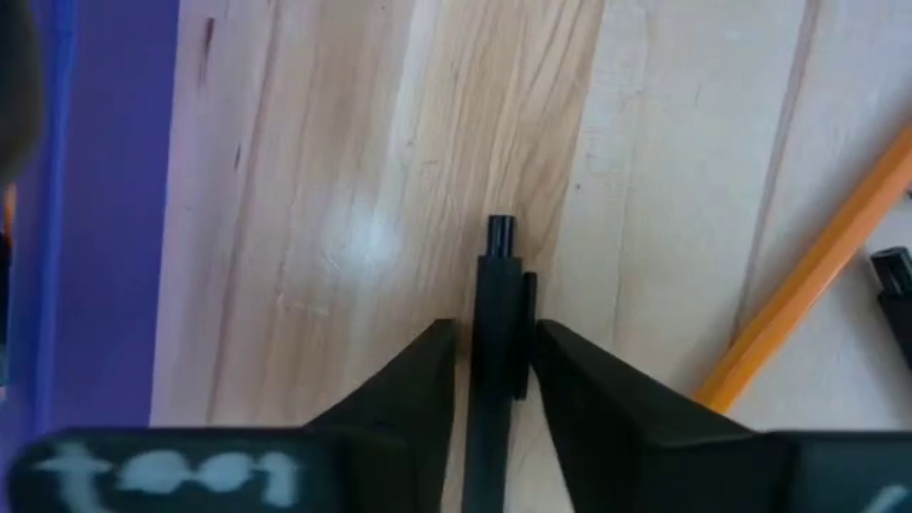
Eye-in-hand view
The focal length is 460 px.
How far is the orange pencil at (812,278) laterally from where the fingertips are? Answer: Right by 5.8 cm.
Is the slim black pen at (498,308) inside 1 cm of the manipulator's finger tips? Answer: Nope.
